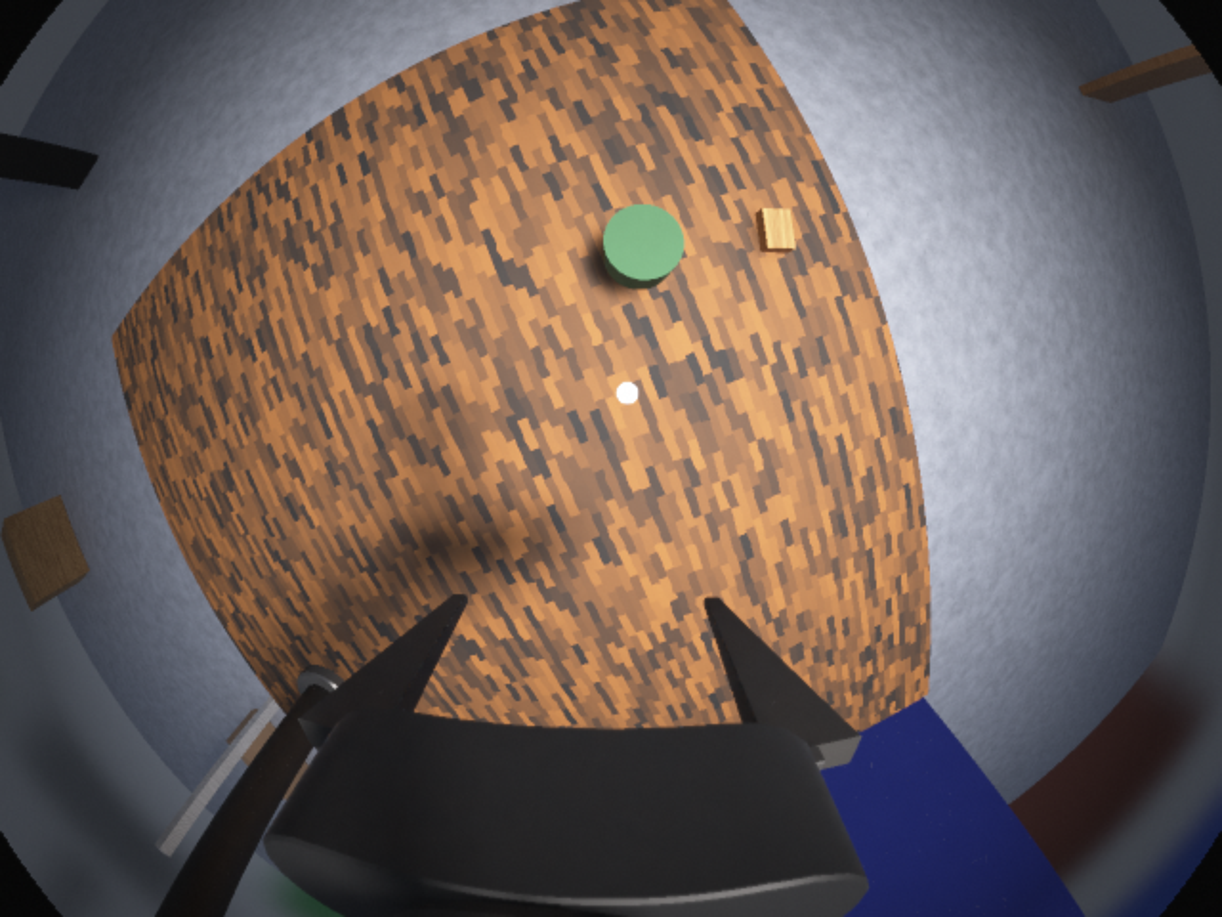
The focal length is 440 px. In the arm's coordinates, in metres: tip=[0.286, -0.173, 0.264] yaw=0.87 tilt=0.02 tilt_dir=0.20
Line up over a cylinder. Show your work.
Cylinder: at (642, 245)
Where the gripper would land: (595, 456)
Offset right in the image ≈ 0.038 m
Offset up in the image ≈ 0.176 m
Image right, in the arm's axes = (cos(yaw), sin(yaw)) = (cos(0.87), sin(0.87)) = (0.645, 0.764)
Image up, in the arm's axes = (-sin(yaw), cos(yaw)) = (-0.764, 0.645)
Move = offset right × image right + offset up × image up = 0.038 × (0.645, 0.764) + 0.176 × (-0.764, 0.645) = (-0.110, 0.143) m
Target = tip + move = (0.286, -0.173) + (-0.110, 0.143) = (0.176, -0.030) m
Distance to move = √((-0.110)² + 0.143²) = 0.180 m
Lined up before moving (within 0.02 m)? 0.180 ≥ 0.02, so no
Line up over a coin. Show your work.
Coin: at (627, 392)
Where the gripper would land: (595, 456)
Offset right in the image ≈ 0.028 m
Offset up in the image ≈ 0.058 m
Image right, in the arm's axes = (cos(yaw), sin(yaw)) = (cos(0.87), sin(0.87)) = (0.645, 0.764)
Image up, in the arm's axes = (-sin(yaw), cos(yaw)) = (-0.764, 0.645)
Move = offset right × image right + offset up × image up = 0.028 × (0.645, 0.764) + 0.058 × (-0.764, 0.645) = (-0.026, 0.059) m
Target = tip + move = (0.286, -0.173) + (-0.026, 0.059) = (0.260, -0.114) m
Distance to move = √((-0.026)² + 0.059²) = 0.064 m
Lined up before moving (within 0.02 m)? 0.064 ≥ 0.02, so no
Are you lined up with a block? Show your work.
Block: at (776, 230)
Where the gripper would land: (595, 456)
Offset right in the image ≈ 0.159 m
Offset up in the image ≈ 0.206 m
Image right, in the arm's axes = (cos(yaw), sin(yaw)) = (cos(0.87), sin(0.87)) = (0.645, 0.764)
Image up, in the arm's axes = (-sin(yaw), cos(yaw)) = (-0.764, 0.645)
Move = offset right × image right + offset up × image up = 0.159 × (0.645, 0.764) + 0.206 × (-0.764, 0.645) = (-0.055, 0.254) m
Target = tip + move = (0.286, -0.173) + (-0.055, 0.254) = (0.231, 0.081) m
Distance to move = √((-0.055)² + 0.254²) = 0.260 m
Lined up (within 0.02 m)? 0.260 ≥ 0.02, so no
